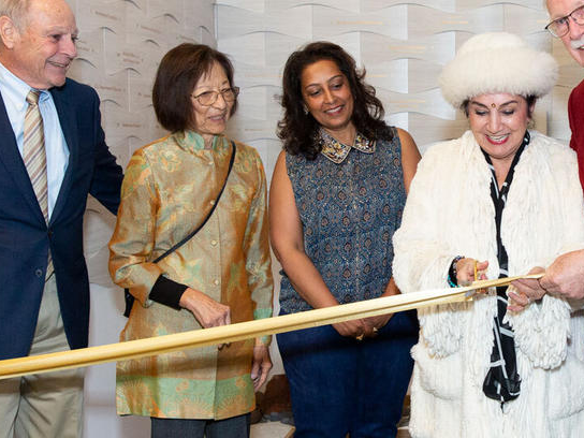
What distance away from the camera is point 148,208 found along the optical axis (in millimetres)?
2617

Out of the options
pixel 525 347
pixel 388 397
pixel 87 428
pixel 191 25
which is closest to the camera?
pixel 525 347

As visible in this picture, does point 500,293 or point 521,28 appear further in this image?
point 521,28

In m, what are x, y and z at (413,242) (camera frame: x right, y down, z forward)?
(0.36, 0.07, 2.50)

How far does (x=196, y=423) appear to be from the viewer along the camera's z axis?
2.69m

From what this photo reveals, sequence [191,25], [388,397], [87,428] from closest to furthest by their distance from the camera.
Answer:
[388,397], [87,428], [191,25]

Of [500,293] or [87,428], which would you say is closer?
[500,293]

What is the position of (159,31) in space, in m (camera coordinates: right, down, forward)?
(-0.67, -0.94, 4.25)

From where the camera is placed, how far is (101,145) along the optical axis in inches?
114

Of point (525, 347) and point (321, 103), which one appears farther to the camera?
point (321, 103)

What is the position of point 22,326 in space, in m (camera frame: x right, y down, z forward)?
(-0.76, 0.30, 2.41)

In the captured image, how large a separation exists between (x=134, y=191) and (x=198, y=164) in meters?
0.21

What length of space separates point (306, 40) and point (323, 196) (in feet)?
7.95

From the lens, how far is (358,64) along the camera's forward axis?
4954 mm

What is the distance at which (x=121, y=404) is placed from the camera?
2.69 metres

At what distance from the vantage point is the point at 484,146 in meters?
2.49

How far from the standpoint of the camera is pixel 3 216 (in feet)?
7.86

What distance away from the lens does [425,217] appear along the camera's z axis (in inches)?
99.2

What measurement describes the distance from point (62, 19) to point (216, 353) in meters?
1.11

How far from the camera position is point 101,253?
12.2 ft

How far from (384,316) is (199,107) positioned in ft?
2.99

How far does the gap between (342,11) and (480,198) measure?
2.79m

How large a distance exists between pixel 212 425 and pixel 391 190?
97 cm
